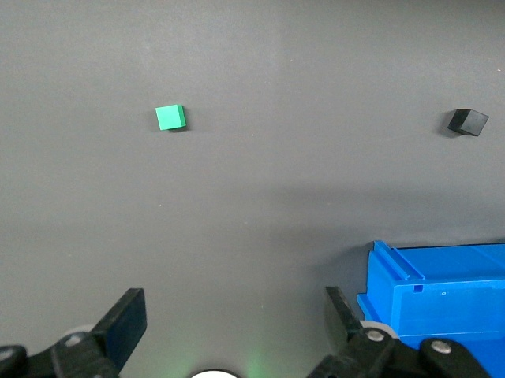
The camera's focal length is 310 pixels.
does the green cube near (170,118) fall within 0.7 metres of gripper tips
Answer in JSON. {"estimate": true}
